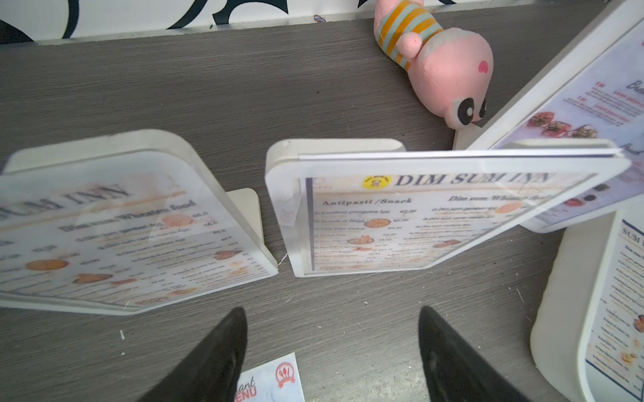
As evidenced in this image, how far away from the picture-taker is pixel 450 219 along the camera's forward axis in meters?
0.150

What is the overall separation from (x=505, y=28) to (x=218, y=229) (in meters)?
0.555

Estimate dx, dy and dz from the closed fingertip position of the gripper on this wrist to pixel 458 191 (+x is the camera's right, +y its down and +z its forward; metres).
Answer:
(0.068, -0.051, 0.022)

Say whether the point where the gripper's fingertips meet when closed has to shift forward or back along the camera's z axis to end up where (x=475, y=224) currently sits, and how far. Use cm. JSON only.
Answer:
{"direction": "forward", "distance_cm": 6.4}

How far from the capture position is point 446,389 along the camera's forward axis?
0.076m

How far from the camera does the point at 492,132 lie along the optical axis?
227 mm

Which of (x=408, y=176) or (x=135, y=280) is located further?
(x=135, y=280)

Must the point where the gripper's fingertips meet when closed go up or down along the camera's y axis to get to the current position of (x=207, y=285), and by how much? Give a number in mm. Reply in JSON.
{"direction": "down", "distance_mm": 39}

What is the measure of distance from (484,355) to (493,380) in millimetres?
290

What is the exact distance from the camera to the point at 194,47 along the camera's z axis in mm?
337

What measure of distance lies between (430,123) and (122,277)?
385 millimetres

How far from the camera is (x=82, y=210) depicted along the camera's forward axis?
3.95 inches

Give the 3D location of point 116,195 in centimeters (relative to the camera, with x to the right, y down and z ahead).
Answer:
(-9.2, 0.1, 9.8)

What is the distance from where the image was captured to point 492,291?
290 millimetres

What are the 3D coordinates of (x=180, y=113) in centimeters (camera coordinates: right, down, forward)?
(-20.4, -10.3, 31.0)

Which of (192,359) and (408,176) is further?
(408,176)

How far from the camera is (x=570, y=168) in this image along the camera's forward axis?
107mm

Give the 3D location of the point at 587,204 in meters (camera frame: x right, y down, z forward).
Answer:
(0.280, 0.011, 0.242)

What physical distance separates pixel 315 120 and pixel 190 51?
8.35 inches

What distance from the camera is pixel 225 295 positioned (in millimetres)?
261

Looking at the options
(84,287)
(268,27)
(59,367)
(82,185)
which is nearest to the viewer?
(82,185)

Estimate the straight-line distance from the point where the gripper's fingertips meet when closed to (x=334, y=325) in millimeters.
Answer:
194

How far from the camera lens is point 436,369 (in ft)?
0.268

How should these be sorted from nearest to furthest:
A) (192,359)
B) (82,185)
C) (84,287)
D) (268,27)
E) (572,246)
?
1. (192,359)
2. (82,185)
3. (84,287)
4. (572,246)
5. (268,27)

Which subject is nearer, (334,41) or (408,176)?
(408,176)

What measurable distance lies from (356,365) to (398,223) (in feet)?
0.652

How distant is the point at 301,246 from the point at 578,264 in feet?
1.089
